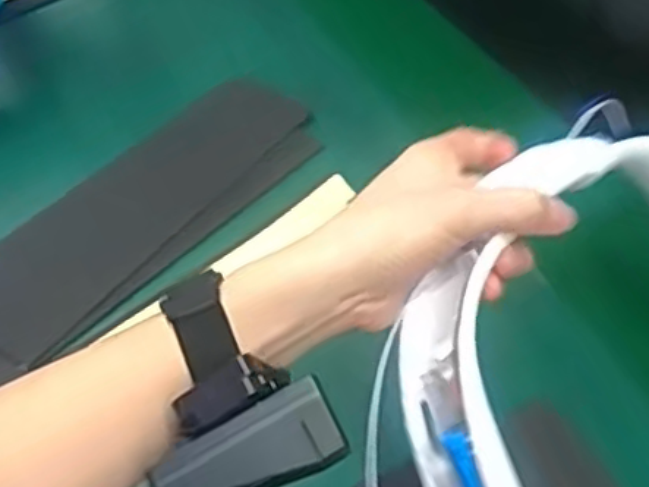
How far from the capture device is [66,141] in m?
0.619

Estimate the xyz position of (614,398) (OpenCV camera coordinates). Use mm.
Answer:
(156, 82, 457)

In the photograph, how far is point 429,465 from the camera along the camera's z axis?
367mm

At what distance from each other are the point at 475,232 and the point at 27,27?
0.534m

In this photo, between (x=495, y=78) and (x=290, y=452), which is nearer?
(x=290, y=452)

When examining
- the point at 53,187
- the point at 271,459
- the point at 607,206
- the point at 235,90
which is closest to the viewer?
the point at 271,459

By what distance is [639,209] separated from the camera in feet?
1.533

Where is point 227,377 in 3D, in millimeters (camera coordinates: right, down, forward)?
(-34, 46, 308)

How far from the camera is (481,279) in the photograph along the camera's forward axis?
33.6cm

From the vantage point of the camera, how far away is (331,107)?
0.665 meters

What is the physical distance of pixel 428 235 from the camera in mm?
329

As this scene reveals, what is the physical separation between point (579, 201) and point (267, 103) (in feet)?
0.862

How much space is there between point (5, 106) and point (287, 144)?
223 mm

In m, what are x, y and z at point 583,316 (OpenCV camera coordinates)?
(0.144, 0.039, 0.465)

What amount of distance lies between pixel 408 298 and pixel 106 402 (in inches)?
4.95

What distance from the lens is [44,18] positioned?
0.731 metres

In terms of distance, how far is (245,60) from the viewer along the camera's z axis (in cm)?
68.0

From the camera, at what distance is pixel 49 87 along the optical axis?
2.187 feet

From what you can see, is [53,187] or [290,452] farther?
[53,187]

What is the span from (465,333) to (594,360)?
15.5 centimetres

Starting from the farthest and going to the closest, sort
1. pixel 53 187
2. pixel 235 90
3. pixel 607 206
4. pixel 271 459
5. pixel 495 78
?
pixel 495 78 → pixel 235 90 → pixel 53 187 → pixel 607 206 → pixel 271 459

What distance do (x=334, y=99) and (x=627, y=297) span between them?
302mm
